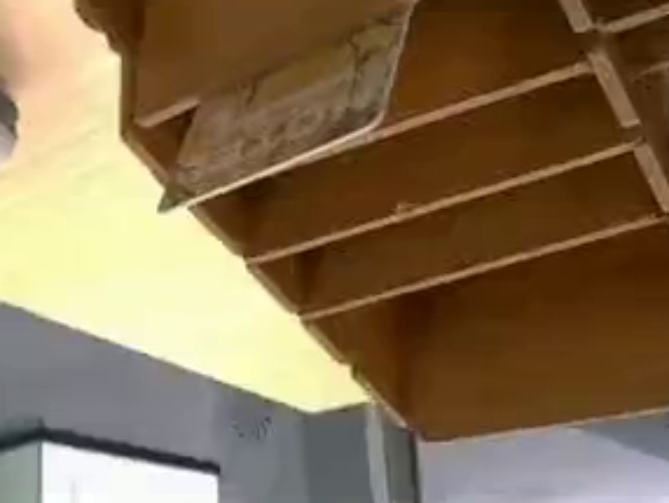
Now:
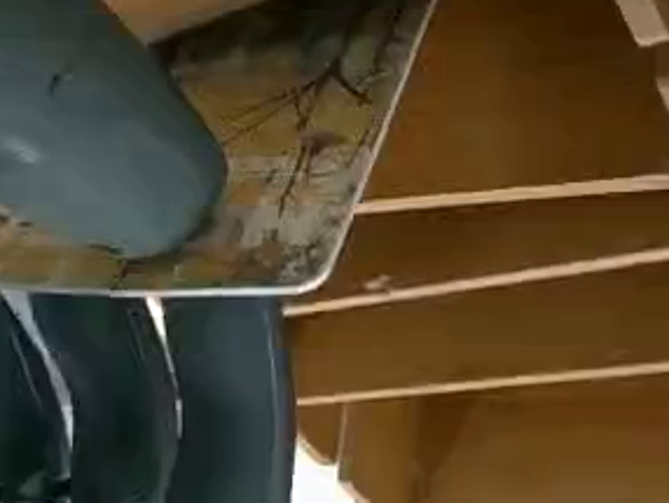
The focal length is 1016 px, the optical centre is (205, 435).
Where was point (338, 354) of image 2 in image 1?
[357, 271]
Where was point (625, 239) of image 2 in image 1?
[568, 152]
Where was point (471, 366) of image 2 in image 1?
[461, 260]
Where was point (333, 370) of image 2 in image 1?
[355, 283]
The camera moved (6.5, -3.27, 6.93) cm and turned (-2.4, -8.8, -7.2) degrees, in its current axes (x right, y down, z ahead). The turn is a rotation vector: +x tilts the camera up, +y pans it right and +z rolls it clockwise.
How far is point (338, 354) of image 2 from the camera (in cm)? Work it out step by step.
In image 1: (357, 271)
Lens distortion: small
Without the rotation = (357, 271) rotated by (2.4, 8.8, 7.2) degrees = (546, 251)
Shift in x = 546 - 338 = 208 px
Pixels from centre = 546 - 205 = 341 px
Depth = (focal length * move right - pixels from centre * move ahead) / shift = (1016 * 6.5 - 341 * 6.93) / 208 = (6604 - 2363.13) / 208 = 4240.87 / 208 = 20.4 cm
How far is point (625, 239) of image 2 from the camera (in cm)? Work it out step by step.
In image 1: (568, 152)
Lens distortion: small
Without the rotation = (568, 152) rotated by (2.4, 8.8, 7.2) degrees = (801, 145)
Shift in x = 801 - 625 = 176 px
Pixels from centre = 801 - 205 = 596 px
Depth = (focal length * move right - pixels from centre * move ahead) / shift = (1016 * 6.5 - 596 * 6.93) / 176 = (6604 - 4130.28) / 176 = 2473.72 / 176 = 14.1 cm
